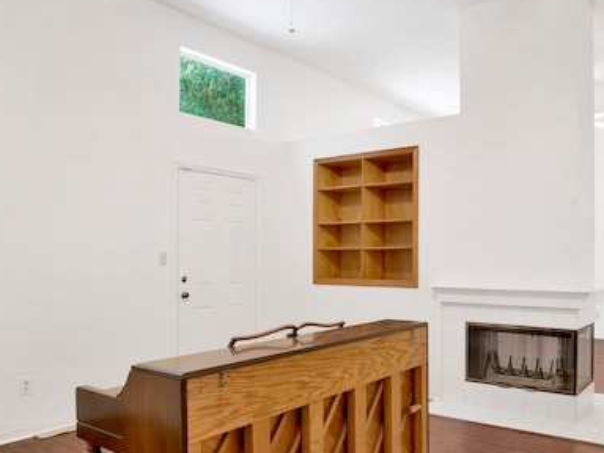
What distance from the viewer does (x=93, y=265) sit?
4.60 meters

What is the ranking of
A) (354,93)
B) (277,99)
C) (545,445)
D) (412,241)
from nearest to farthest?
(545,445)
(412,241)
(277,99)
(354,93)

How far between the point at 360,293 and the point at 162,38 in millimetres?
3002

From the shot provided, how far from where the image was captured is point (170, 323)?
5.07 meters

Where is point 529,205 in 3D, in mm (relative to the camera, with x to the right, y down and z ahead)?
(1909, -182, 4292)

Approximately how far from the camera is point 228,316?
5.62m

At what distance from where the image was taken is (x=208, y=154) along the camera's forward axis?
549 cm

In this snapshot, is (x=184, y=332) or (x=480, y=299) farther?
(x=184, y=332)

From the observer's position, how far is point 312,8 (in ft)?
17.0

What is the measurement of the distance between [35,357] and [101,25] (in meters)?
2.70

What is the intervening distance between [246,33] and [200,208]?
1.90 metres

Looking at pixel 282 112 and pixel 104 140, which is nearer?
pixel 104 140

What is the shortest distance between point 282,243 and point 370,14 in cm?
251

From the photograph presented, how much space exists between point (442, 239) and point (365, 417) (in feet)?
9.35

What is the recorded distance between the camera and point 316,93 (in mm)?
6811

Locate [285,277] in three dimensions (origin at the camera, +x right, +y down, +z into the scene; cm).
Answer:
(-17, 57, 600)

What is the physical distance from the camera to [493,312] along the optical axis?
431 cm

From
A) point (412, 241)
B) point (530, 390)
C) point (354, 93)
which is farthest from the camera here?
point (354, 93)

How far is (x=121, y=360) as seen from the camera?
15.5 ft

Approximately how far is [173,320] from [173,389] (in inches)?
142

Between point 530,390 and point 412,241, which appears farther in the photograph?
point 412,241

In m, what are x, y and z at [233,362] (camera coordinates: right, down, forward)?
(-0.21, 0.44, 1.72)

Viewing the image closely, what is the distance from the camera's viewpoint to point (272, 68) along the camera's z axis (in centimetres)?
627
